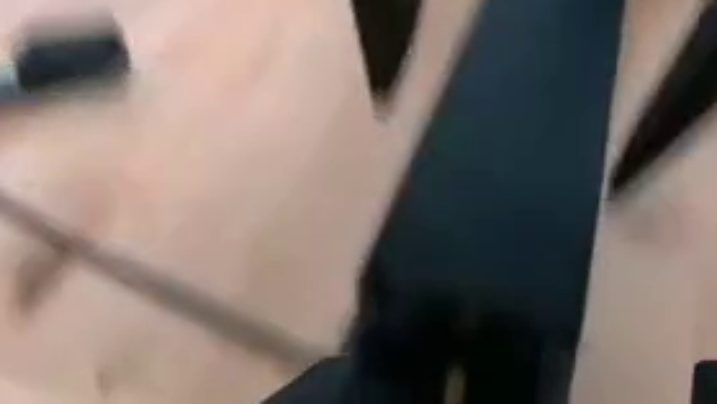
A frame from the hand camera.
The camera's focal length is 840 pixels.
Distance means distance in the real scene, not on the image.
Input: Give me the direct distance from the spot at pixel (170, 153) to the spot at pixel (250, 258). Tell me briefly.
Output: Around 5.7 cm.
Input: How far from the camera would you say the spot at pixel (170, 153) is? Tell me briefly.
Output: 29.0 cm.
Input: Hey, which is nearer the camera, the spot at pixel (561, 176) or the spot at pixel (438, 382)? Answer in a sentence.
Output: The spot at pixel (438, 382) sits closer.
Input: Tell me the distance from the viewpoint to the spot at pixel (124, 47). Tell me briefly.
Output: Looks like 30.8 cm.
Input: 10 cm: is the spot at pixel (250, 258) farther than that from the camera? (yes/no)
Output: Yes
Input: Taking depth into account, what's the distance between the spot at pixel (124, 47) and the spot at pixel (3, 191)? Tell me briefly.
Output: Just about 6.9 cm.
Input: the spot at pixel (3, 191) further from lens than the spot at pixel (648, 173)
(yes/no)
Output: Yes
